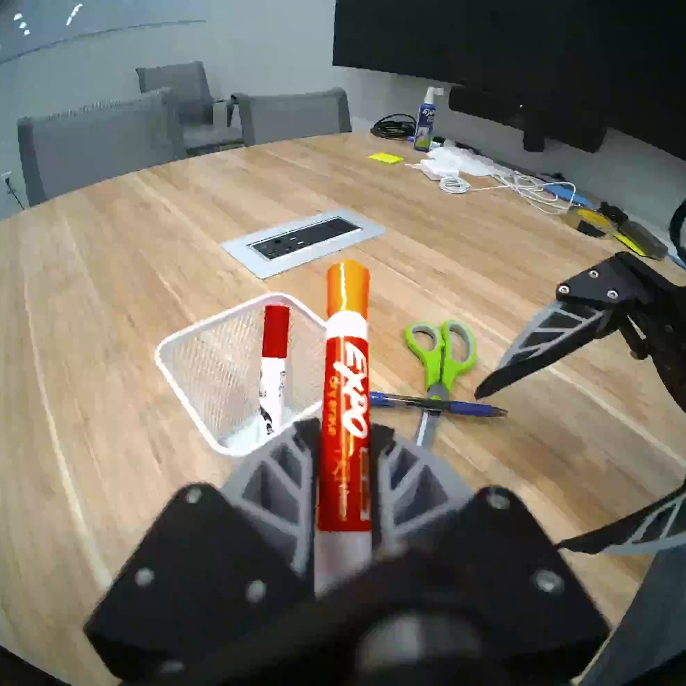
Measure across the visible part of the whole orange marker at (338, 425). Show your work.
Physical size ≈ 1.5 cm
Edge pixels: (322, 425), (370, 426)
Size in the image = √((370 − 322)² + (426 − 425)²) = 48 px
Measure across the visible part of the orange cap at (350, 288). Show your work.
Physical size ≈ 1.7 cm
Edge pixels: (327, 287), (369, 290)
Size in the image = √((369 − 327)² + (290 − 287)²) = 42 px
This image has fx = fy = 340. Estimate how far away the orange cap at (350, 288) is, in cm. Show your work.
Distance from the camera = focal length × physical size / size in the image = 340 × 1.7 / 42 = 13.8 cm
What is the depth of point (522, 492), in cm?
25.3
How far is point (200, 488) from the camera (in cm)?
7.9
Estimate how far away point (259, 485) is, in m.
0.085
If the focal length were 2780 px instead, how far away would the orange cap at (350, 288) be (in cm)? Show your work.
Distance from the camera = focal length × physical size / size in the image = 2780 × 1.7 / 42 = 112.5 cm
